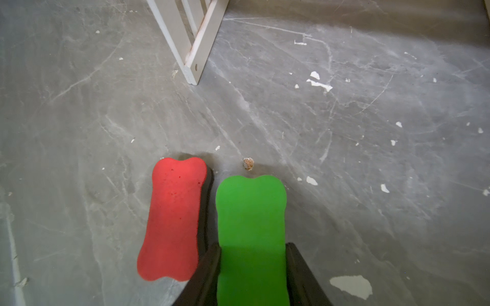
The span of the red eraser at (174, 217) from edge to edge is 0.04 m.
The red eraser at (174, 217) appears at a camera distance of 0.11 m.
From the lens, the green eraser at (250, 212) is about 0.09 m away.
